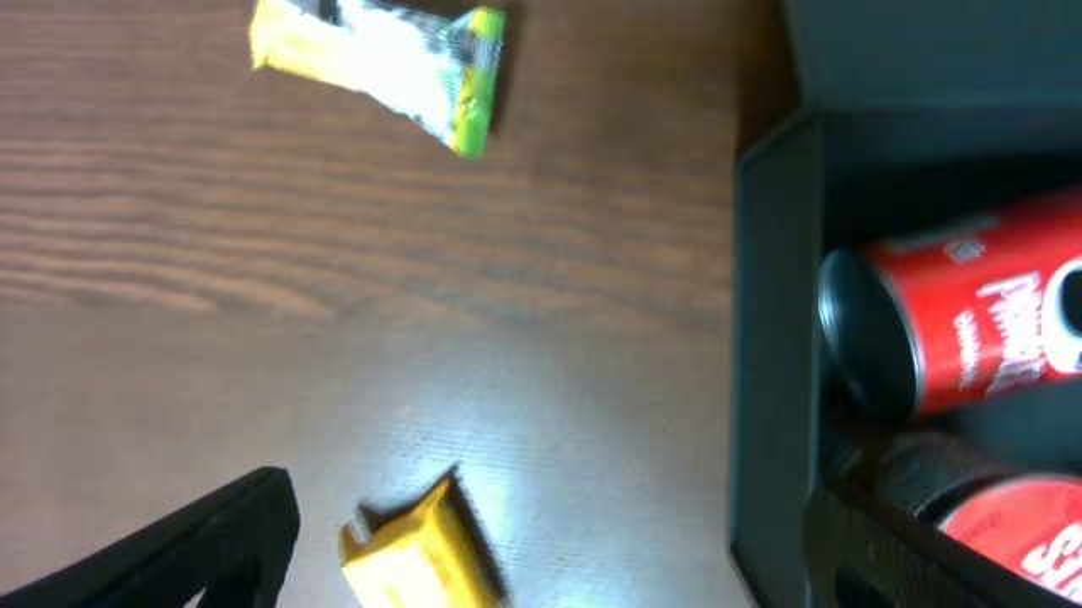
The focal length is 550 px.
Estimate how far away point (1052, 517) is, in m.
0.147
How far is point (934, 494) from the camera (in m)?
0.160
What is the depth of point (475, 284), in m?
0.258
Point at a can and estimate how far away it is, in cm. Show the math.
Location: (952, 303)
Edges: (944, 229), (987, 396)
Apparent size = √((987 - 944)² + (396 - 229)²) = 172 px
Physical size ≈ 5.9 cm
Depth = focal length × physical size / apparent size = 550 × 5.9 / 172 = 18.9 cm
